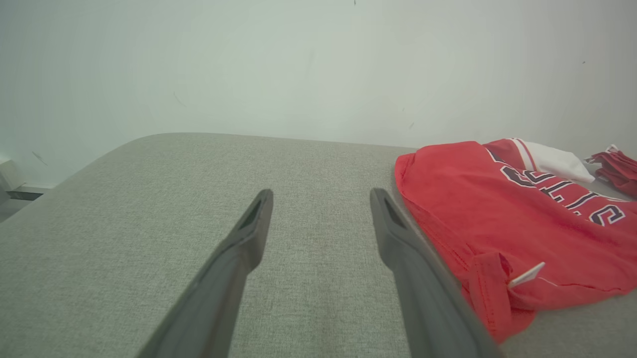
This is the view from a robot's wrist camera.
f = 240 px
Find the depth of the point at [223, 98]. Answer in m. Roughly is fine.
0.58
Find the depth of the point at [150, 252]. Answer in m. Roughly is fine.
0.22
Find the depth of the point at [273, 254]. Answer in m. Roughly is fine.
0.22
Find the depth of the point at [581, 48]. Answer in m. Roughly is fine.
0.53
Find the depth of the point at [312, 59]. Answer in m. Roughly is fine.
0.54
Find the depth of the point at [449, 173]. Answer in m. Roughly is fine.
0.30
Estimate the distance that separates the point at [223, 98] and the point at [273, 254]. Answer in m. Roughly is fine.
0.49
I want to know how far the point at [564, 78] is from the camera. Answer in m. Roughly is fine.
0.57
